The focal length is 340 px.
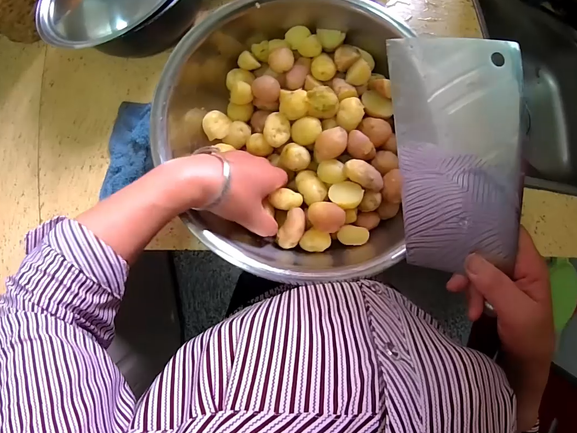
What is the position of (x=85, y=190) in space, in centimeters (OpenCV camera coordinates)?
(-30.3, -4.9, 44.5)

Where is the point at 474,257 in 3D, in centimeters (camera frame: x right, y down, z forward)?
(15.4, 2.8, 24.6)

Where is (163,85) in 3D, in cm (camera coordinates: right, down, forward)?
(-13.1, -14.7, 33.2)

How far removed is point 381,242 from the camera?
392 millimetres

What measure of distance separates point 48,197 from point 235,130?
324mm

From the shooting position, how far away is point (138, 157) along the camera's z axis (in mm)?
421

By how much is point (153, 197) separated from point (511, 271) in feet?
1.01

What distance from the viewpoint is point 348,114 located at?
0.38 m

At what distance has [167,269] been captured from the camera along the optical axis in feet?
3.65

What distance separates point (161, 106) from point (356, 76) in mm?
228

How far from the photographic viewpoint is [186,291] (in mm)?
1199

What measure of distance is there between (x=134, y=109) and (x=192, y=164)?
23.3 cm

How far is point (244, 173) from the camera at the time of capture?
314mm

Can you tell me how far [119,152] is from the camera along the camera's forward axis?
0.43 m

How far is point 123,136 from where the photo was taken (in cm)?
43.4

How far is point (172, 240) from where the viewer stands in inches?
17.60
